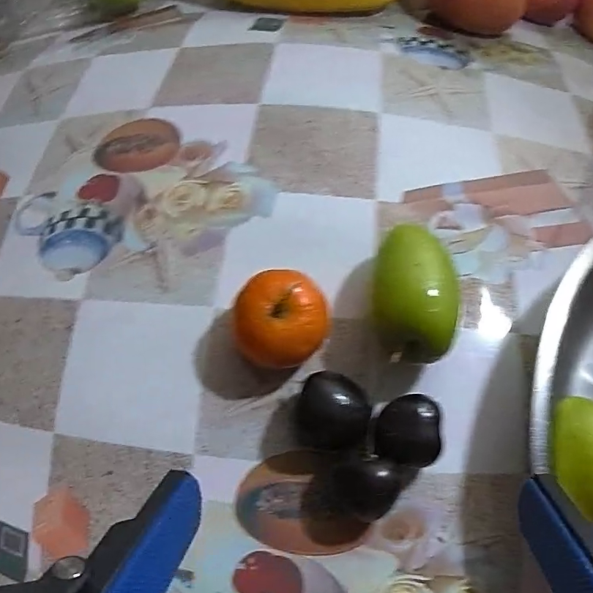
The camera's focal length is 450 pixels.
<question>Looking at this photo, what's the depth of the green fruit located at [414, 279]? In mm, please.</question>
<answer>Maybe 157 millimeters.</answer>
<question>I'm wondering whether the green fruit located at [414, 279] is less wide than 20 millimeters. Yes or no?</question>
<answer>no</answer>
